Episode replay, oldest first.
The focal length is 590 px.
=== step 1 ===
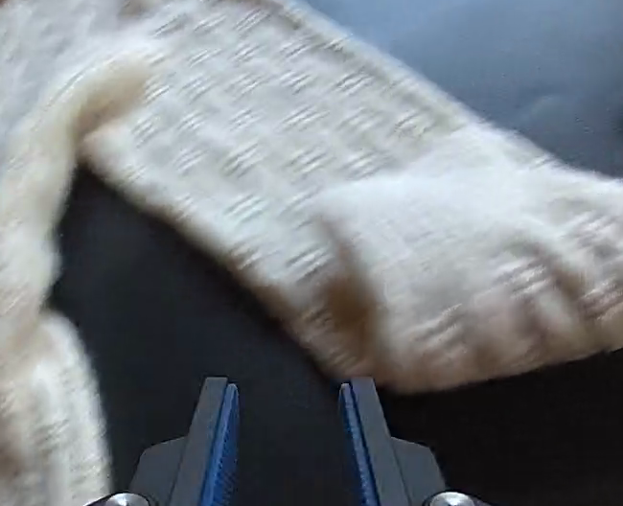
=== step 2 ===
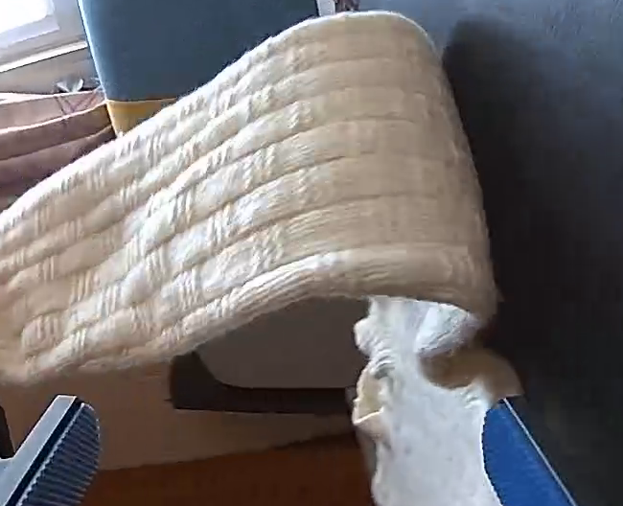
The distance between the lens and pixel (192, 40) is 35.6 in.
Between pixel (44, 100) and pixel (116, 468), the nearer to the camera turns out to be pixel (44, 100).
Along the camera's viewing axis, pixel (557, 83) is 5.7 in out.
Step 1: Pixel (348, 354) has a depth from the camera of 8.2 in.
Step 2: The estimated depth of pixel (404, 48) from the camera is 7.7 in.
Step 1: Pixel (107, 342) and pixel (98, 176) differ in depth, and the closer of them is pixel (107, 342).
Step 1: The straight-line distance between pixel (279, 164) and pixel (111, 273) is 3.4 in.
